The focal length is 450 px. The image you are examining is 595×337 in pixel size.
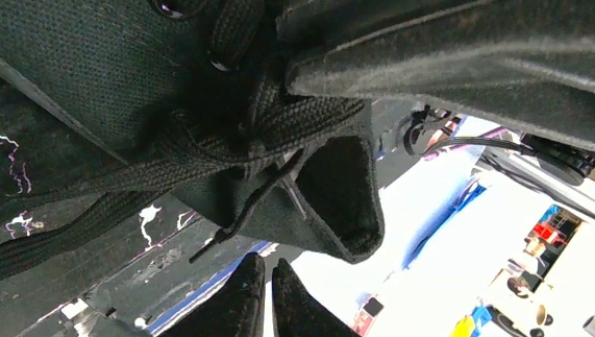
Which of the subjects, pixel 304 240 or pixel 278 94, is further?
pixel 304 240

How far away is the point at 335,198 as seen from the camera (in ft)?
0.576

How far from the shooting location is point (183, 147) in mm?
100

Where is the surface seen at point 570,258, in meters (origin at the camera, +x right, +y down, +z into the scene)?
(1.638, 0.541, 2.741)

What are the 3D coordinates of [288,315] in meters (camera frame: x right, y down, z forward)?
(-0.002, 0.029, 0.089)

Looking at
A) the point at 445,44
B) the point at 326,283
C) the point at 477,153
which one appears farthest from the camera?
the point at 477,153

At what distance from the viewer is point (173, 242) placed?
212mm

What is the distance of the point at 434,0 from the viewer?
0.240 feet

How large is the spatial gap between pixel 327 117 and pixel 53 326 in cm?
15.7

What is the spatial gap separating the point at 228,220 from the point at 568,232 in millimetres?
3204

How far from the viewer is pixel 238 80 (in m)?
0.108

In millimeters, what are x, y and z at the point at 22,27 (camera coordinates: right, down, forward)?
(-49, -25, 80)

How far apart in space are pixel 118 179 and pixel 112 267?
98 mm

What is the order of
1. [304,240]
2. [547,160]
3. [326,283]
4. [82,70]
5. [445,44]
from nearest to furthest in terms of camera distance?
[445,44], [82,70], [304,240], [547,160], [326,283]

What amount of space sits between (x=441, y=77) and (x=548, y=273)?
3.101 metres

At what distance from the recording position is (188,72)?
0.355 feet

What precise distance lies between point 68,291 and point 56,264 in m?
0.020

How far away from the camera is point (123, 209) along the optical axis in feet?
0.419

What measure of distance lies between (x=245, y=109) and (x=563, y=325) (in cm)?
301.0

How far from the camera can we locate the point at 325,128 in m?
0.099

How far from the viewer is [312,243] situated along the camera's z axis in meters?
0.176

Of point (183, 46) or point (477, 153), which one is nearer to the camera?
point (183, 46)

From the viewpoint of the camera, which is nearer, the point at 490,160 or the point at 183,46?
the point at 183,46
